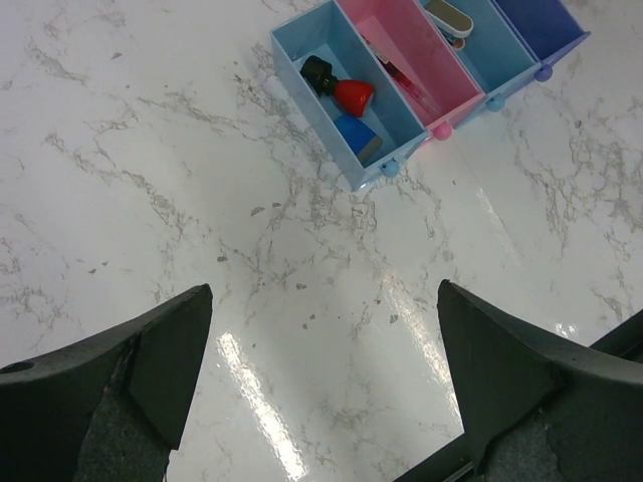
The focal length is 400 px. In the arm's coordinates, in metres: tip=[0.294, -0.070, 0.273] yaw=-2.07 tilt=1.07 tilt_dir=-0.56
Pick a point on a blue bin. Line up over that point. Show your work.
Blue bin: pixel (323, 32)
Going straight down, the gripper lands at: (301, 308)
Error right in the picture ~ 0.020 m
Error up in the picture ~ 0.294 m
Picture right, in the arm's axes = (cos(yaw), sin(yaw)) = (cos(-2.07), sin(-2.07)) = (-0.479, -0.878)
Picture up, in the arm's axes = (-sin(yaw), cos(yaw)) = (0.878, -0.479)
Move = error right * picture right + error up * picture up = 0.020 * (-0.479, -0.878) + 0.294 * (0.878, -0.479) = (0.249, -0.158) m
Target = tip + move = (0.294, -0.070) + (0.249, -0.158) = (0.543, -0.228) m
Length of the move = sqrt(0.249**2 + (-0.158)**2) = 0.295 m
Lined up before moving (within 0.02 m)? 0.295 >= 0.02, so no
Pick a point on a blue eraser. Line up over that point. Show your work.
Blue eraser: pixel (363, 141)
Going straight down, the gripper lands at: (301, 308)
Error right in the picture ~ 0.062 m
Error up in the picture ~ 0.172 m
Picture right, in the arm's axes = (cos(yaw), sin(yaw)) = (cos(-2.07), sin(-2.07)) = (-0.479, -0.878)
Picture up, in the arm's axes = (-sin(yaw), cos(yaw)) = (0.878, -0.479)
Move = error right * picture right + error up * picture up = 0.062 * (-0.479, -0.878) + 0.172 * (0.878, -0.479) = (0.121, -0.137) m
Target = tip + move = (0.294, -0.070) + (0.121, -0.137) = (0.415, -0.207) m
Length of the move = sqrt(0.121**2 + (-0.137)**2) = 0.183 m
Lined up before moving (within 0.02 m)? 0.183 >= 0.02, so no
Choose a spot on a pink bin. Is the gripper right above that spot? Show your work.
Pink bin: pixel (396, 25)
Going straight down, the gripper lands at: (301, 308)
Error right in the picture ~ 0.103 m
Error up in the picture ~ 0.312 m
Picture right, in the arm's axes = (cos(yaw), sin(yaw)) = (cos(-2.07), sin(-2.07)) = (-0.479, -0.878)
Picture up, in the arm's axes = (-sin(yaw), cos(yaw)) = (0.878, -0.479)
Move = error right * picture right + error up * picture up = 0.103 * (-0.479, -0.878) + 0.312 * (0.878, -0.479) = (0.225, -0.240) m
Target = tip + move = (0.294, -0.070) + (0.225, -0.240) = (0.519, -0.310) m
Length of the move = sqrt(0.225**2 + (-0.240)**2) = 0.329 m
Lined up (within 0.02 m)? 0.329 >= 0.02, so no
